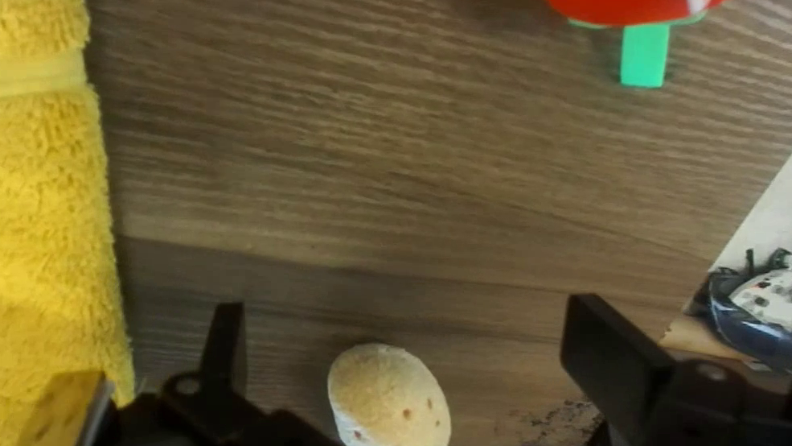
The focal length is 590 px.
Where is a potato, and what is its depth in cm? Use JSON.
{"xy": [389, 398], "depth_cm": 20.6}
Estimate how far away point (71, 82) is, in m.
0.142
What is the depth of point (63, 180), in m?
0.151
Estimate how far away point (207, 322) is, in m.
0.199
